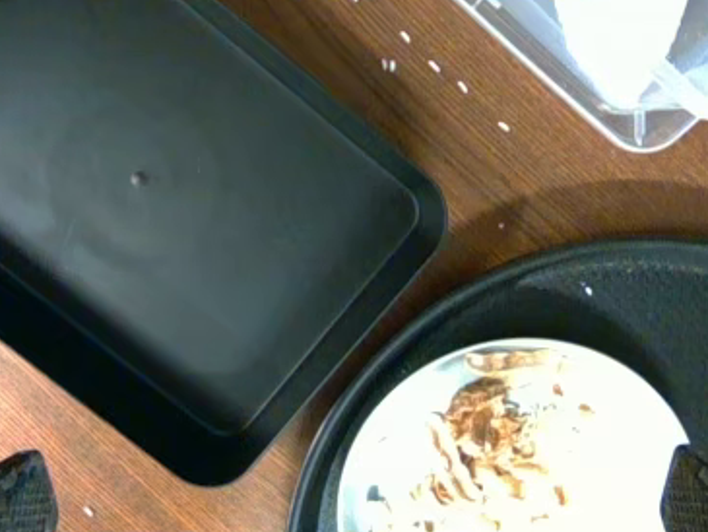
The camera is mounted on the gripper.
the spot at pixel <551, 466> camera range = 33.3 cm
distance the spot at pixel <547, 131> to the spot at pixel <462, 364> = 12.7 cm
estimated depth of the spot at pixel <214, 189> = 32.7 cm
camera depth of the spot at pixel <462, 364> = 32.6 cm
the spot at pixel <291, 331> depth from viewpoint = 33.7 cm
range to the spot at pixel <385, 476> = 33.7 cm
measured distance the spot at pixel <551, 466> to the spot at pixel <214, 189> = 23.0 cm
